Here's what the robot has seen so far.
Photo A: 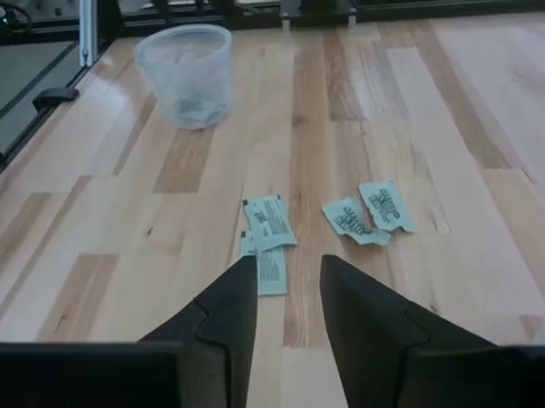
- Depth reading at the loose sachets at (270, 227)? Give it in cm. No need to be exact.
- 31 cm
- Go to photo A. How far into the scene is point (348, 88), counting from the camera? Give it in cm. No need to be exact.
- 47 cm
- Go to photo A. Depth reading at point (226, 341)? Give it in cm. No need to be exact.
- 6 cm
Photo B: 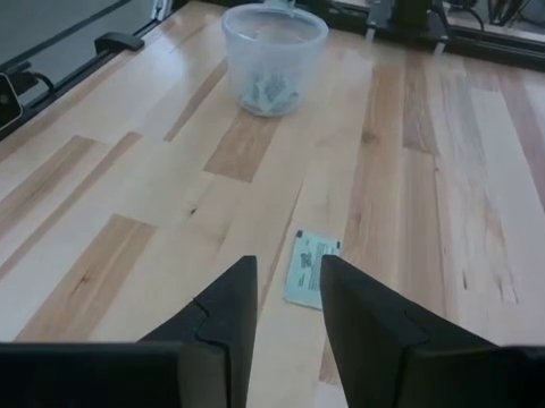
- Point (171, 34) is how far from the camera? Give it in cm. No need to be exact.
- 52 cm
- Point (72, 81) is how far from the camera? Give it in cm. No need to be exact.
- 41 cm
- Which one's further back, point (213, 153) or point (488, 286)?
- point (213, 153)
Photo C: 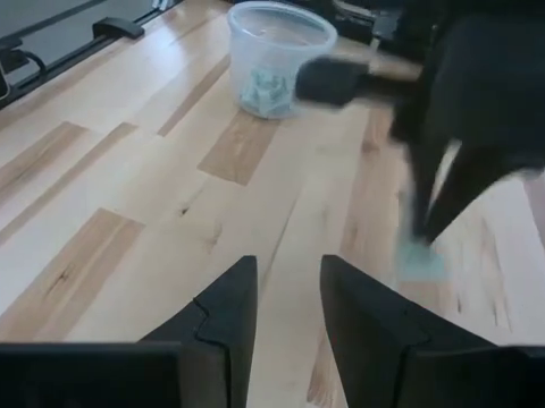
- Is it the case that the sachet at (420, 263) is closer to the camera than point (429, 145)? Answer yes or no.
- no
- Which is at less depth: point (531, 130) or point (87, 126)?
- point (531, 130)
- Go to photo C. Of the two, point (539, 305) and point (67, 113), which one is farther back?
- point (67, 113)
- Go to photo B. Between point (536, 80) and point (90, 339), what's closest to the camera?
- point (90, 339)
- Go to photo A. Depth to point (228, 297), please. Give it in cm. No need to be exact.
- 8 cm
